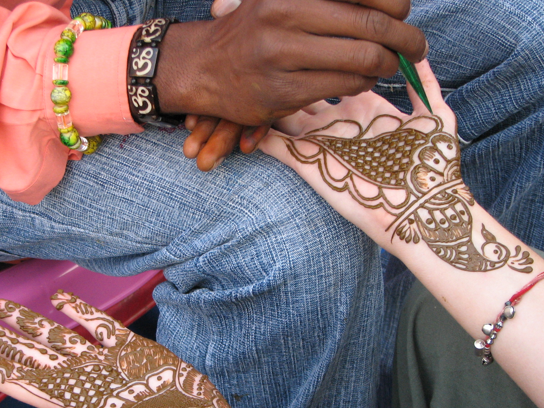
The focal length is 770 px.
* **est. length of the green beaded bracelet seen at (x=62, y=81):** 3 in
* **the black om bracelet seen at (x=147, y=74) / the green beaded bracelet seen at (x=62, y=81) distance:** 2 in
